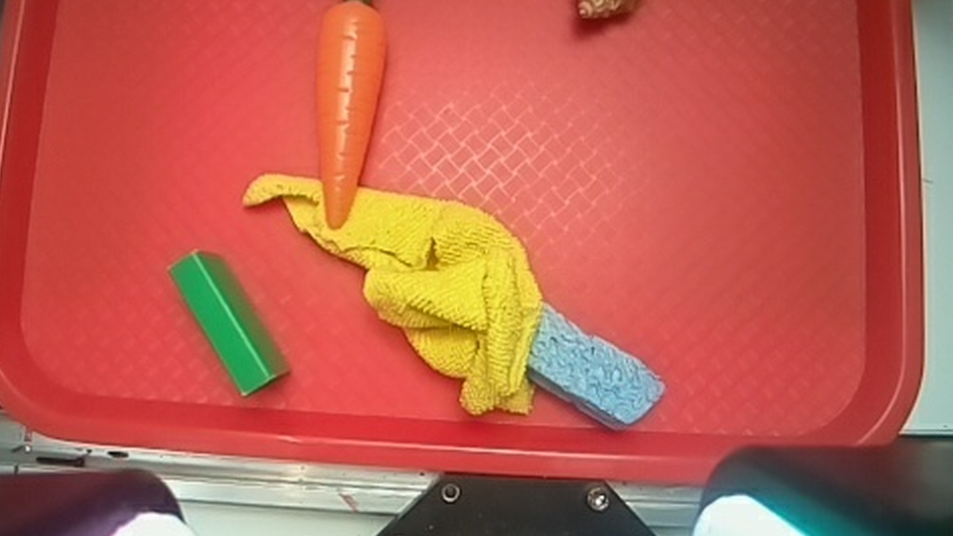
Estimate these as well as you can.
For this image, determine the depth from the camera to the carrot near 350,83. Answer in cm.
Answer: 27.2
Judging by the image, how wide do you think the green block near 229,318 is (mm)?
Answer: 22
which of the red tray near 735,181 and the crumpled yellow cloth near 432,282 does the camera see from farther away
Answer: red tray
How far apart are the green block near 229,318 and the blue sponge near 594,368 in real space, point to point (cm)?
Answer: 14.5
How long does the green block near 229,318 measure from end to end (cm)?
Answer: 6.0
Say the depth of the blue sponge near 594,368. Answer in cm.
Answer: 26.0
